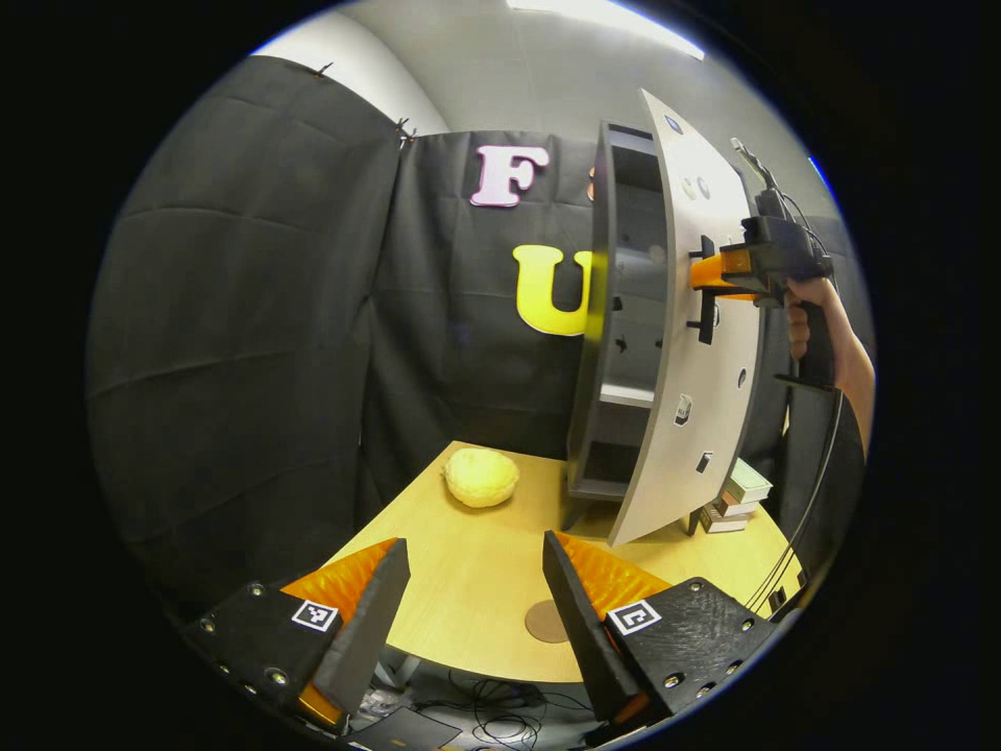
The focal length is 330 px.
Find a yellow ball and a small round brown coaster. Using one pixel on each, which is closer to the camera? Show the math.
Yellow ball: pixel (481, 473), depth ≈ 75.2 cm
Small round brown coaster: pixel (545, 629), depth ≈ 39.2 cm
Comparison: 39.2 < 75.2
Answer: small round brown coaster
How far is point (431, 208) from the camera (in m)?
1.023
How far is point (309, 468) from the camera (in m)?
1.100
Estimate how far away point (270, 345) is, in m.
0.909
